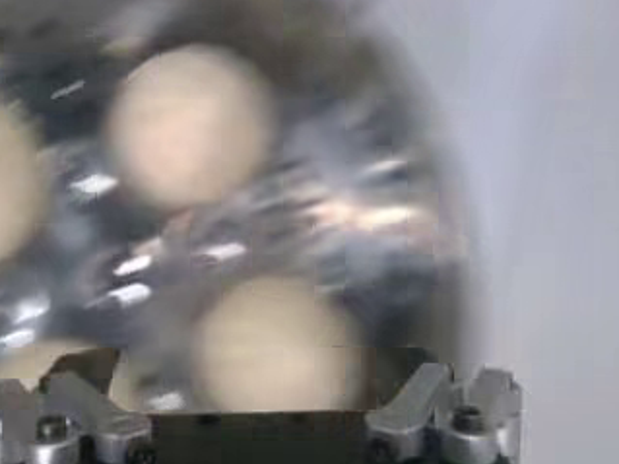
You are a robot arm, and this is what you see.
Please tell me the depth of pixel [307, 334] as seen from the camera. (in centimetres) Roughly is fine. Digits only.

29

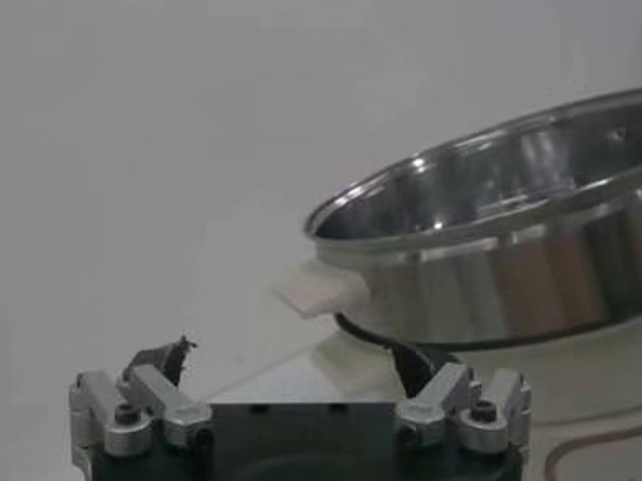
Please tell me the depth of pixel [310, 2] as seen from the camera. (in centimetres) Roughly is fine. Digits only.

66

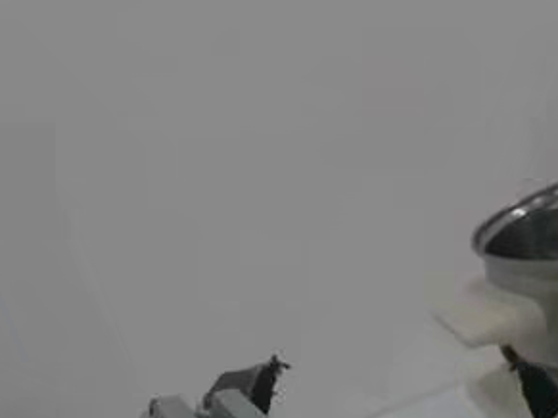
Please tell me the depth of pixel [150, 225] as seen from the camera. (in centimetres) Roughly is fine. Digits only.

67

